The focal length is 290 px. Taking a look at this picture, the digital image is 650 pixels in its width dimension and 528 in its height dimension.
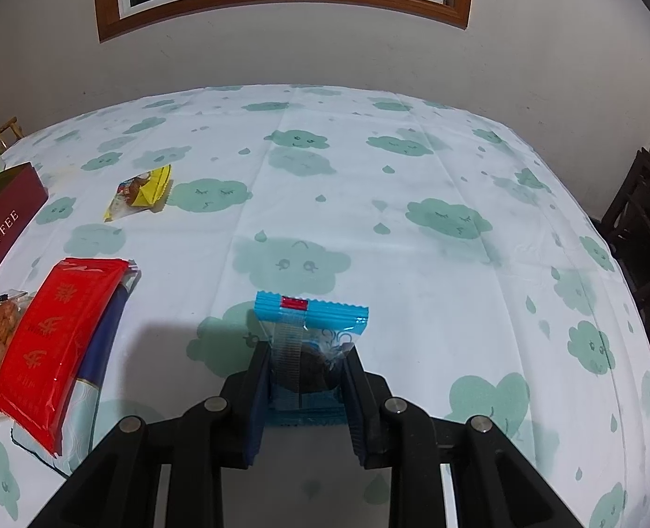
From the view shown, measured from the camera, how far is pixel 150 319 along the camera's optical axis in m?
0.13

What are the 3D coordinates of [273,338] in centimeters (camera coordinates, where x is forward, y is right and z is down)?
(10.5, -1.9, 2.8)

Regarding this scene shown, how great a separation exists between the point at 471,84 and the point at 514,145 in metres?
0.83

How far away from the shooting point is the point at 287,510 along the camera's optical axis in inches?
3.18

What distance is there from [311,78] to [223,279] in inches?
42.63

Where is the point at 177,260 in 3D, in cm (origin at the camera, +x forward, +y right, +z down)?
(16.0, -9.0, -0.3)

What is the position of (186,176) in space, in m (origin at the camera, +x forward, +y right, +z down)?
(0.221, -0.119, -0.078)

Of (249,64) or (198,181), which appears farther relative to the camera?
(249,64)

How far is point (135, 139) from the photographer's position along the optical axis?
0.28m

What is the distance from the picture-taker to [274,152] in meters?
0.25

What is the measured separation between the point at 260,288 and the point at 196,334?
4.2cm

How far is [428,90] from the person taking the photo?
95.4 centimetres

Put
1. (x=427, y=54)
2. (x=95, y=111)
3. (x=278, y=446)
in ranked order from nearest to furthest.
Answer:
1. (x=278, y=446)
2. (x=95, y=111)
3. (x=427, y=54)

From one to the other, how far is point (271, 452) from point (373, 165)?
0.23 meters

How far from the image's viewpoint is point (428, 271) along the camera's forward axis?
0.551 ft

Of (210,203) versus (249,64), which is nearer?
(210,203)

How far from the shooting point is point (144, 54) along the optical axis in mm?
796

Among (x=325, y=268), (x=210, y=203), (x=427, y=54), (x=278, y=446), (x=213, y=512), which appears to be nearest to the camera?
(x=213, y=512)

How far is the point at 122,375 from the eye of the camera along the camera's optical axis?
108mm

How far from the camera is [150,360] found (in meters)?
0.12

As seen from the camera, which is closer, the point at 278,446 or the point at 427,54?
the point at 278,446

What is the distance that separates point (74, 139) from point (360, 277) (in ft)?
1.71

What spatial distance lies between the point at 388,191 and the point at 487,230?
0.09 m
